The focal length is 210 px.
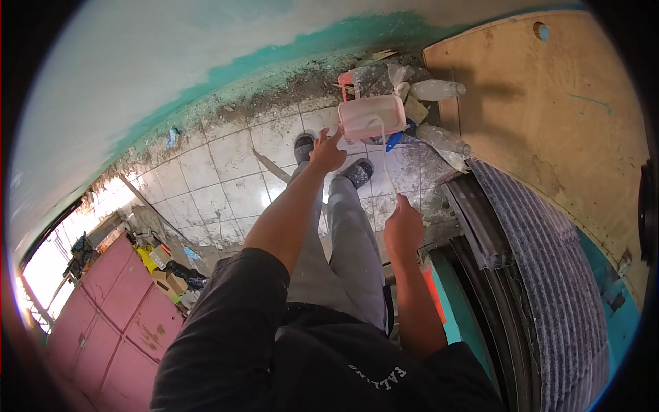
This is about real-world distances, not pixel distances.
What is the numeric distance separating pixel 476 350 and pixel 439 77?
1.38 m

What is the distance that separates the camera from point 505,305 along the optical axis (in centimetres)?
68.1

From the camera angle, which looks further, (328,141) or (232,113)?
(232,113)

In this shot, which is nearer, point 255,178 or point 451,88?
point 451,88

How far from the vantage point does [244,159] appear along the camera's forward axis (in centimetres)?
112.2

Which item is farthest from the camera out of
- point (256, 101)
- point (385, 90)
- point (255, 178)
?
point (255, 178)

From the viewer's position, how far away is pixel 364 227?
0.87 meters

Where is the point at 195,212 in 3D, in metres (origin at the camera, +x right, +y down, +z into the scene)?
(-1.001, -0.001, 1.304)

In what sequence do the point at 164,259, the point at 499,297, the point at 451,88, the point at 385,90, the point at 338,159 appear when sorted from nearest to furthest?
the point at 451,88, the point at 338,159, the point at 385,90, the point at 499,297, the point at 164,259

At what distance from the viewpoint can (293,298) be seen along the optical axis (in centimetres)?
47.0

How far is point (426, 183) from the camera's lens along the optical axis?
3.867 feet

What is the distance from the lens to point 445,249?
4.376ft

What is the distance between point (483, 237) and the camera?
0.82m

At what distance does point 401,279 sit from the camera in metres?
0.37

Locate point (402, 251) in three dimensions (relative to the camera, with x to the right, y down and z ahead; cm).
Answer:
(13.1, 7.3, 38.3)

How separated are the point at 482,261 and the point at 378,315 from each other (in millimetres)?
607

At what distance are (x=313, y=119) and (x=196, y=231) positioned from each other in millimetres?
1202

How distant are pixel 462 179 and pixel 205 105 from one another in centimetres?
161.7

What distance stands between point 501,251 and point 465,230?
0.733 ft

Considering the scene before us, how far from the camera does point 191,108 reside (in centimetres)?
93.4

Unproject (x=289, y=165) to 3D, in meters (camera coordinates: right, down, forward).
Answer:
(-0.243, -0.264, 1.143)

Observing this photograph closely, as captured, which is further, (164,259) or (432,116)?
(164,259)

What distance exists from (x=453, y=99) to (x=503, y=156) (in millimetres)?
353
